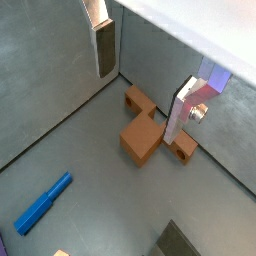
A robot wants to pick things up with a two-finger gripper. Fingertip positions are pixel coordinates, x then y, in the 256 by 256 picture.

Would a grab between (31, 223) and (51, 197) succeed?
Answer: No

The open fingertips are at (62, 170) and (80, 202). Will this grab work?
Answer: No

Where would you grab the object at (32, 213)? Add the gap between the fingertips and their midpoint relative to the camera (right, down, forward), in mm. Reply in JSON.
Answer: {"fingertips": [[45, 190], [54, 212]], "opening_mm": 38, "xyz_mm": [-135, 97, 279]}

